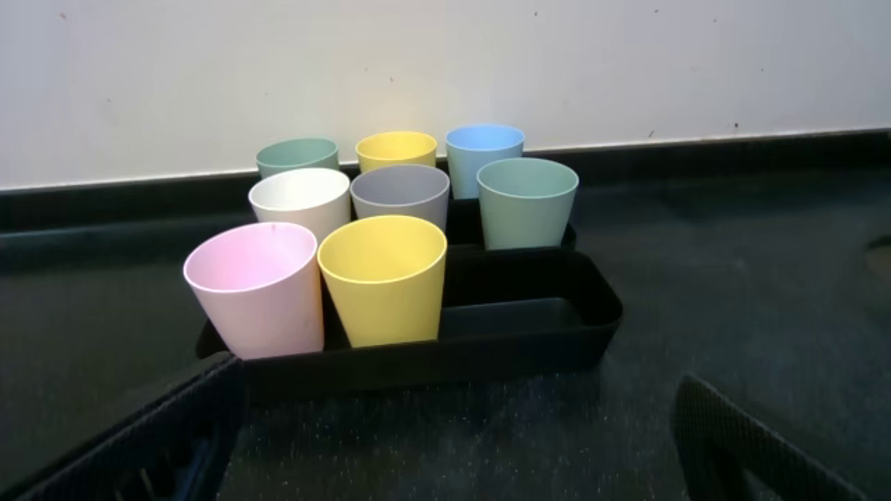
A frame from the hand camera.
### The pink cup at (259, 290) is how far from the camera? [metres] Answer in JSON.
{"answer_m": 0.231}

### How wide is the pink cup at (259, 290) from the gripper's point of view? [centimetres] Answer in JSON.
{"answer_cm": 6.4}

